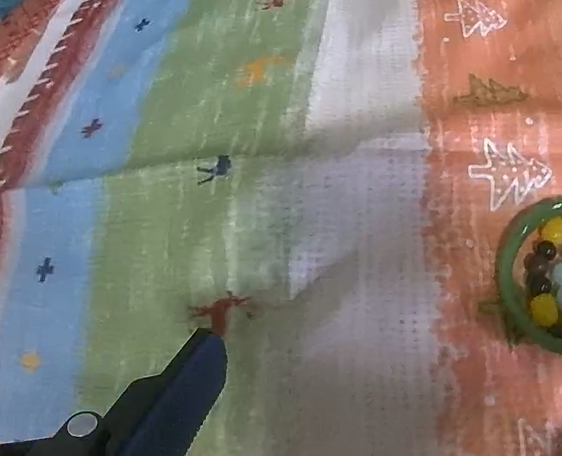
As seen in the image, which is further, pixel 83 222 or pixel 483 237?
pixel 83 222

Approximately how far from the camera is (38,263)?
0.846ft

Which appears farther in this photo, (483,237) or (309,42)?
(309,42)

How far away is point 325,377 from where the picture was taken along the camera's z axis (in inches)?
6.85

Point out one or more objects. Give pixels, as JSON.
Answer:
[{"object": "green bangle", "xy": [506, 282]}]

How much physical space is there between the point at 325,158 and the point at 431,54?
104mm

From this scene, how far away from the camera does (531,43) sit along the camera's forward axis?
228 mm

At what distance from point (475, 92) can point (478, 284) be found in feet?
0.381

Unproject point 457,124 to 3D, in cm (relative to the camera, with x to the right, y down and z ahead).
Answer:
(8.5, -5.1, 20.2)

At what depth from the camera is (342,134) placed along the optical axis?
22.4cm

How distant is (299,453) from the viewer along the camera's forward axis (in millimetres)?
162

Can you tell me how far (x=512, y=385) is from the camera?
0.497 feet

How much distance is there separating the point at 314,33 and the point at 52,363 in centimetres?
25.7

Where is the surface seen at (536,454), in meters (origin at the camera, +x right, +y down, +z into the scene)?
(0.092, 0.091, 0.136)

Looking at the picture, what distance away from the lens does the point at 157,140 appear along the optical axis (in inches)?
10.57

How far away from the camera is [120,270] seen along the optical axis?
233mm

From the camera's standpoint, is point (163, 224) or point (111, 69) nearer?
point (163, 224)

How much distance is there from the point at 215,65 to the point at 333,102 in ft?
0.314
